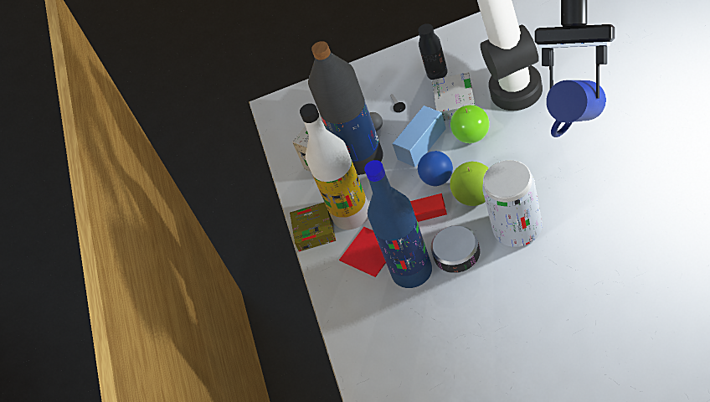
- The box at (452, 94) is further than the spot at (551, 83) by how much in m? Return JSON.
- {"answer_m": 0.38}
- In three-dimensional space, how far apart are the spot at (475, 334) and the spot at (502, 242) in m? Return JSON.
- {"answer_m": 0.19}
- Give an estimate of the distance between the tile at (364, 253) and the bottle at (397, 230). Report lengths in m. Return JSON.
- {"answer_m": 0.21}
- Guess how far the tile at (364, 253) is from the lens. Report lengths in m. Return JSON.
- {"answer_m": 1.99}
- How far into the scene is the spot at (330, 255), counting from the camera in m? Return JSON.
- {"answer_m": 2.01}
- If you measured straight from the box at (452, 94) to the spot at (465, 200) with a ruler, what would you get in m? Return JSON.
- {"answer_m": 0.28}
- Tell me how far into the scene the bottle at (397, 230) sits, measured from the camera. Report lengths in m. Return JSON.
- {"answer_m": 1.78}
